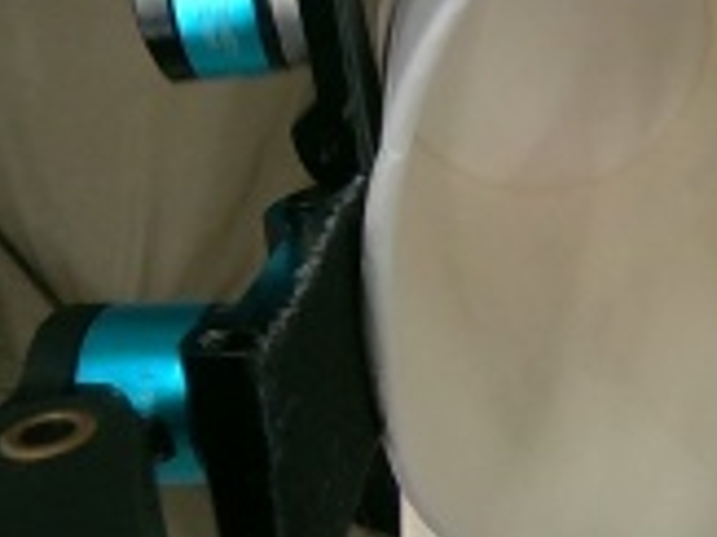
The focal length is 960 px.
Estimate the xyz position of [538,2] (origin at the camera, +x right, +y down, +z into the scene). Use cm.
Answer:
(2.6, -3.8, 13.6)

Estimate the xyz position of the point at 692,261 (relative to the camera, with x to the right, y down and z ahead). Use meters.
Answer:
(0.048, -0.001, 0.132)

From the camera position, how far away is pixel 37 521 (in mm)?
67

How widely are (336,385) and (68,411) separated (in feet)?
0.070

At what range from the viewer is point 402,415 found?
3.70 inches

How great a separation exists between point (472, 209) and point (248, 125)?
236 millimetres

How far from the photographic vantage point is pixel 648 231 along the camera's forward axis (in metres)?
0.141

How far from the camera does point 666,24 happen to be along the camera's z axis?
5.30 inches

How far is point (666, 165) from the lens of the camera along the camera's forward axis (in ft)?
0.474

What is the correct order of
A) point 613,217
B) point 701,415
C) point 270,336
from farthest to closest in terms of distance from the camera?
point 613,217 > point 701,415 > point 270,336

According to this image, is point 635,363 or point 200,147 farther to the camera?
point 200,147

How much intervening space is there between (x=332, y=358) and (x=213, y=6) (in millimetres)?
56

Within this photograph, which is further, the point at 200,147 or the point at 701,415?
the point at 200,147

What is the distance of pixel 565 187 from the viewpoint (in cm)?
15.3

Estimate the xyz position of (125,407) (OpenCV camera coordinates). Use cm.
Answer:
(-1.7, 1.0, 7.7)

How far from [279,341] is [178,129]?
30.7 centimetres

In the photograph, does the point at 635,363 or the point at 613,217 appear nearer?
the point at 635,363

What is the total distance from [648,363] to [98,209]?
28.5cm

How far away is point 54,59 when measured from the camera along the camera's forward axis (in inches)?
14.80

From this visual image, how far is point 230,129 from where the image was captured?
14.69 inches

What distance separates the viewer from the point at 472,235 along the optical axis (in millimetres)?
142

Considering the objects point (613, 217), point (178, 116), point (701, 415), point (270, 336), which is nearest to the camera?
point (270, 336)

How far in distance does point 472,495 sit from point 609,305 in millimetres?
47
